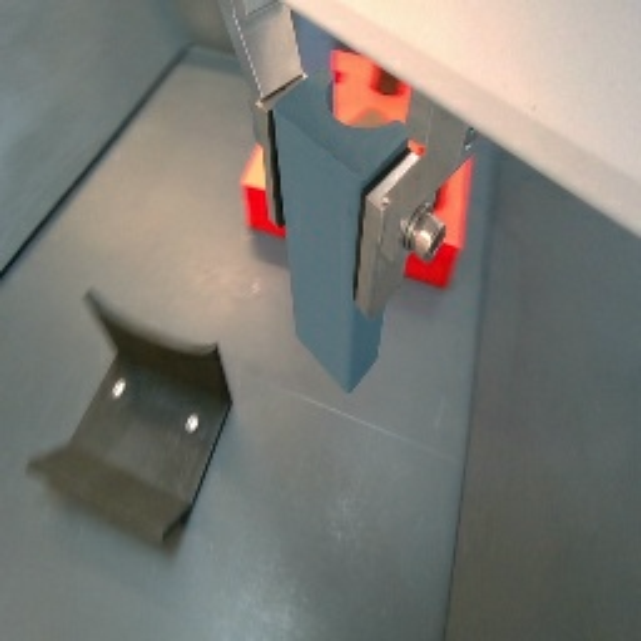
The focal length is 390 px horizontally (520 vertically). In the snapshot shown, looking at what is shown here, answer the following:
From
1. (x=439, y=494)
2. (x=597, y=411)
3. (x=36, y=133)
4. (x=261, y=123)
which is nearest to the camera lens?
(x=261, y=123)

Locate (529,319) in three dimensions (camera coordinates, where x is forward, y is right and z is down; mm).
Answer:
(350, 195, -1)

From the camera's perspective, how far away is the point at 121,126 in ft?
1.761

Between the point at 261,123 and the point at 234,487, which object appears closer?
the point at 261,123

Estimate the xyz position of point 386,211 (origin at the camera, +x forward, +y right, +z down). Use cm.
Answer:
(10.8, 2.0, -2.3)

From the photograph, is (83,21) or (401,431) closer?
(401,431)

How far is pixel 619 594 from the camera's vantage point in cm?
21.7

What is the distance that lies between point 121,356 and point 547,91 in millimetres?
382

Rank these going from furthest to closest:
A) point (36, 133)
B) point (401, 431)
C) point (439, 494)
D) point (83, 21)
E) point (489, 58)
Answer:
point (83, 21), point (36, 133), point (401, 431), point (439, 494), point (489, 58)

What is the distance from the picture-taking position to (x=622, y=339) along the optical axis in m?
0.281

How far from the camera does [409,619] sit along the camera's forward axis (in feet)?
0.938

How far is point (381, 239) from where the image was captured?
4.46 inches

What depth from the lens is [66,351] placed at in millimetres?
382

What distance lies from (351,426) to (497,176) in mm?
321

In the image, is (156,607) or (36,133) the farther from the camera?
(36,133)

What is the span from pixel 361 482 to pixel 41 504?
266 millimetres

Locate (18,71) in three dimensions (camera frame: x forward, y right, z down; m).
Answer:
(0.461, -0.350, -0.222)

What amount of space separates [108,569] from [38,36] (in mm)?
485

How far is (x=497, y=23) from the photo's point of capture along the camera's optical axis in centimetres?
6.5

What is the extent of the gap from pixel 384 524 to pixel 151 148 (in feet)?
1.485

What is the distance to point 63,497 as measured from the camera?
0.322 m

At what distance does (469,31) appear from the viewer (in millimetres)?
68

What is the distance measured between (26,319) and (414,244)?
1.422 feet
